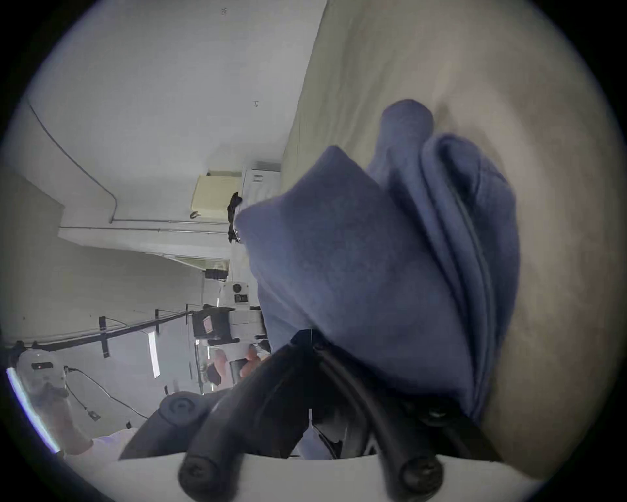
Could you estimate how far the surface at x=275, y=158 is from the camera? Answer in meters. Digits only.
1.47
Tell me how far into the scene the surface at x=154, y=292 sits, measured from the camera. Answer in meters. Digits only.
2.86
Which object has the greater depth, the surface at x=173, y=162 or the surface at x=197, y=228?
surface at x=197, y=228
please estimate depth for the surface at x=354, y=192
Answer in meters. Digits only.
0.08
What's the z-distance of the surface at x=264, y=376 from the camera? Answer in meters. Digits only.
0.06
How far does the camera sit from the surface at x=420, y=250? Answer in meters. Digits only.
0.07
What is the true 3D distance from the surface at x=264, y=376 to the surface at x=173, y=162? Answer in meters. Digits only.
2.06
